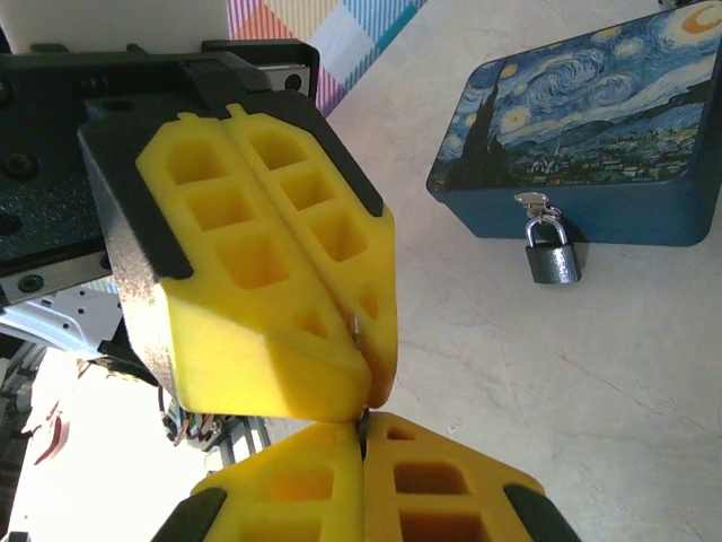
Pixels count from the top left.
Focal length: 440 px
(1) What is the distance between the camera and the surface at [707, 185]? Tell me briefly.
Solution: The surface at [707, 185] is at a depth of 24.5 centimeters.
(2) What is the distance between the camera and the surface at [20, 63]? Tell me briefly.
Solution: The surface at [20, 63] is at a depth of 8.2 centimeters.
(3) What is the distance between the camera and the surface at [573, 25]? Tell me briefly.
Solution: The surface at [573, 25] is at a depth of 42.9 centimeters.
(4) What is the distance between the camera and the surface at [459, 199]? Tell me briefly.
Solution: The surface at [459, 199] is at a depth of 33.0 centimeters.
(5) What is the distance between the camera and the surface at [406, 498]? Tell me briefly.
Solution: The surface at [406, 498] is at a depth of 6.1 centimeters.
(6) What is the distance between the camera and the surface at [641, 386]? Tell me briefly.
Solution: The surface at [641, 386] is at a depth of 25.6 centimeters.
